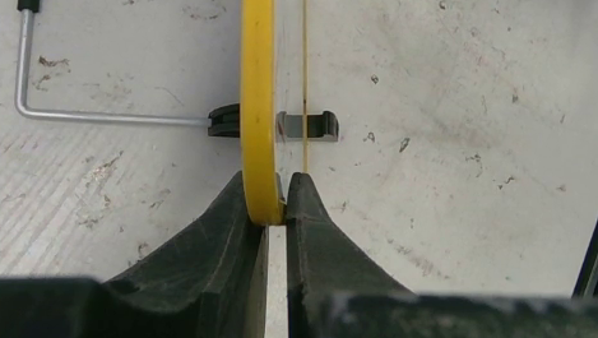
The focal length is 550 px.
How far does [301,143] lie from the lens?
0.32 m

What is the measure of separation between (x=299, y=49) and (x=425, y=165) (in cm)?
10.7

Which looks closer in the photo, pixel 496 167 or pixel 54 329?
pixel 54 329

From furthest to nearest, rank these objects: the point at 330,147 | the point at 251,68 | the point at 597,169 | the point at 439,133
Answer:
1. the point at 597,169
2. the point at 439,133
3. the point at 330,147
4. the point at 251,68

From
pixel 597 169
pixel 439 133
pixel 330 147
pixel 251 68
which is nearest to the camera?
pixel 251 68

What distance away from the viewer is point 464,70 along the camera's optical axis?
36.7 centimetres

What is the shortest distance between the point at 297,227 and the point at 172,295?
37mm

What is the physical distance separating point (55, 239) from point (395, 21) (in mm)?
238

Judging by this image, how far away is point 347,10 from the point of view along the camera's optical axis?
0.34m

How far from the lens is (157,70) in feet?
0.98

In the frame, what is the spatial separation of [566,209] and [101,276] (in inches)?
11.92

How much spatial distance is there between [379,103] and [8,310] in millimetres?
320

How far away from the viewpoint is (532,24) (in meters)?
0.39

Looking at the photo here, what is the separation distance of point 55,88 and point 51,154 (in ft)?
0.11

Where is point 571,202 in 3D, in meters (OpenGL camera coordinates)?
(0.189, -0.022, -0.386)

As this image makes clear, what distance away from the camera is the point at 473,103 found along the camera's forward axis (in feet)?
1.20

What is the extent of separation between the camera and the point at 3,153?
0.27 meters

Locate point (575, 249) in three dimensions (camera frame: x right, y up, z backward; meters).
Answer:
(0.189, -0.054, -0.383)

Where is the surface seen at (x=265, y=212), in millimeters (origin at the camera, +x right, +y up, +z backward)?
(-6, -8, -103)

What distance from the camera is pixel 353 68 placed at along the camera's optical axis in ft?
1.11

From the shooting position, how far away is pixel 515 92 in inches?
14.95

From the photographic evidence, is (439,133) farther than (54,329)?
Yes

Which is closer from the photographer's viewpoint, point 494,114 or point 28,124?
point 28,124
